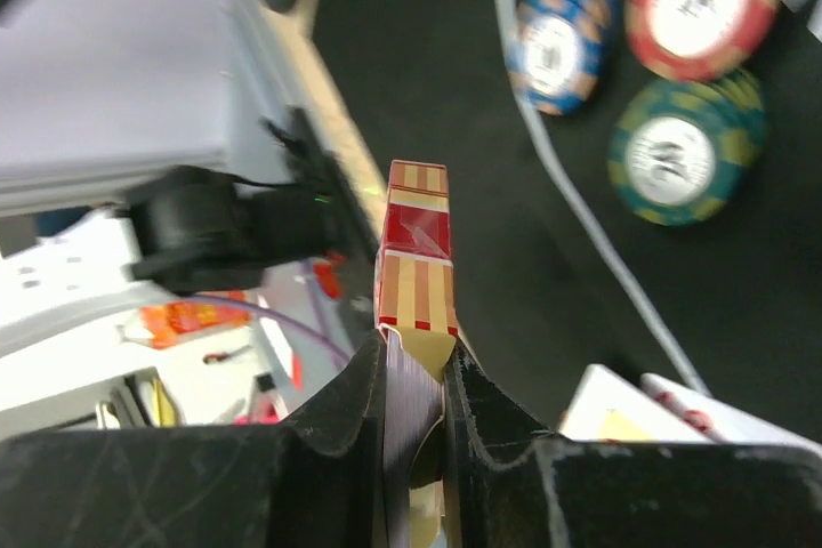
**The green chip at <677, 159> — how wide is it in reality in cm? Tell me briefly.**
Measured across, the green chip at <677, 159> comes to 4.0 cm.

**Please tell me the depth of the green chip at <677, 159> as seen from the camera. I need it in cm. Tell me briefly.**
The green chip at <677, 159> appears at a camera distance of 14.7 cm.

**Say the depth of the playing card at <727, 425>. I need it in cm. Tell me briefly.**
The z-distance from the camera to the playing card at <727, 425> is 17.5 cm.

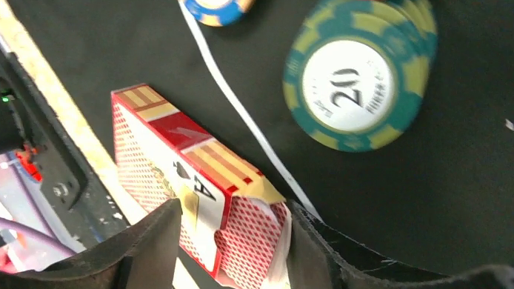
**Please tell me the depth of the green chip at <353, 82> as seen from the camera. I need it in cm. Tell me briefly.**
The green chip at <353, 82> appears at a camera distance of 9.0 cm.

